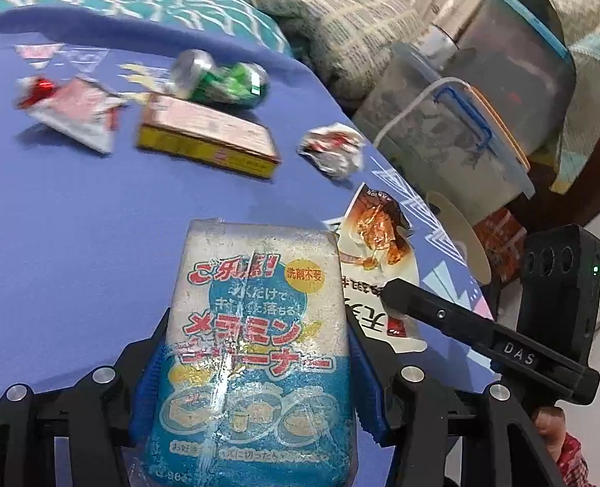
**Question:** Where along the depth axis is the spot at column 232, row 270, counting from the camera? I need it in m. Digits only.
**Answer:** 0.106

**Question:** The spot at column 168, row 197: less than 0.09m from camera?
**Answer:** No

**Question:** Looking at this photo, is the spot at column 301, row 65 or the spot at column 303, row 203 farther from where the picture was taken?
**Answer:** spot at column 301, row 65

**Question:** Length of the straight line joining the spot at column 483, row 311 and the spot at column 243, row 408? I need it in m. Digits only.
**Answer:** 0.422

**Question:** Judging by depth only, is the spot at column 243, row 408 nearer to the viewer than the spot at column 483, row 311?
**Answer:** Yes

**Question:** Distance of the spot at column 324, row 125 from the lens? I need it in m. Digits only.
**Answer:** 0.460

